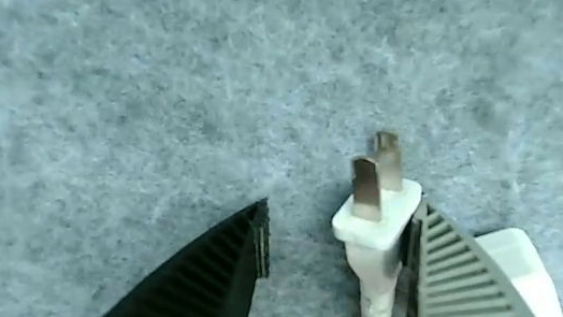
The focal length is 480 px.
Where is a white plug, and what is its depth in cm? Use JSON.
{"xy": [372, 219], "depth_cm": 11.7}
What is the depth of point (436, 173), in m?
0.139
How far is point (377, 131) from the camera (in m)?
0.134
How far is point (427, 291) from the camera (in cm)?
9.2
